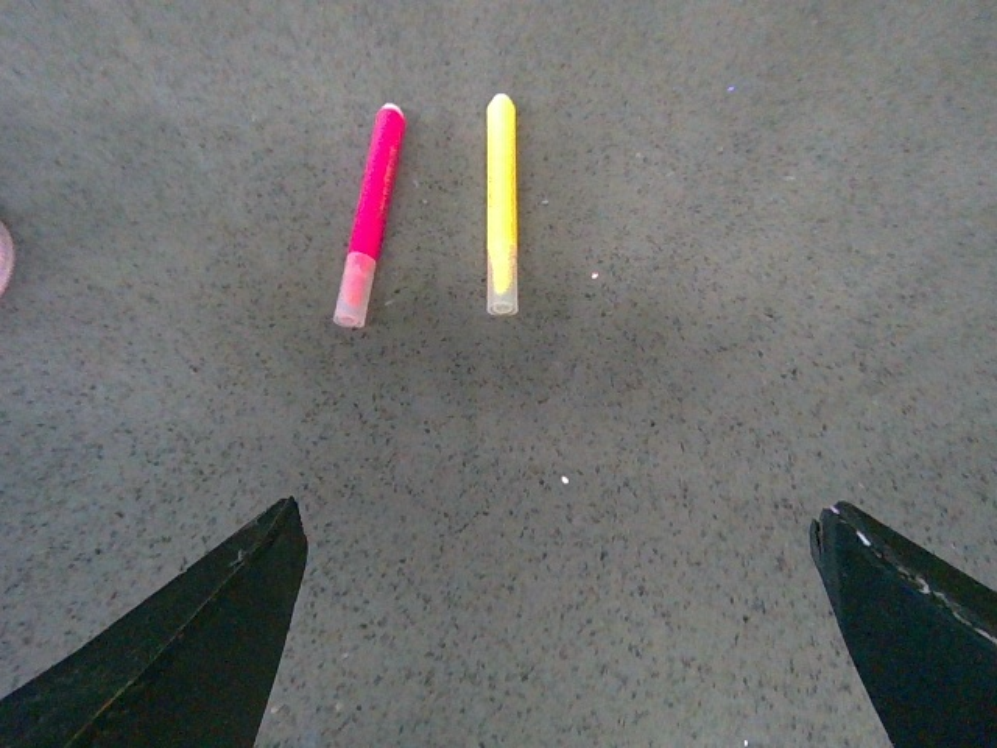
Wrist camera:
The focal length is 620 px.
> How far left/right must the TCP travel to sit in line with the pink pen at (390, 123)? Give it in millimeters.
Left 68 mm.
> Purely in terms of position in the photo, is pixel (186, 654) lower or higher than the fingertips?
Lower.
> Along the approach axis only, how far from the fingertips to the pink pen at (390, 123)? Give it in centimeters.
28.5 cm.
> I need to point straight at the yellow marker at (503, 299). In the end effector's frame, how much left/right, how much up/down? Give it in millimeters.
Left 7 mm; down 46 mm.
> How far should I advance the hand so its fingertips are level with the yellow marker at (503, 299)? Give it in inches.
8.0 in.
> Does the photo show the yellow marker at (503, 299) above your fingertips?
Yes.
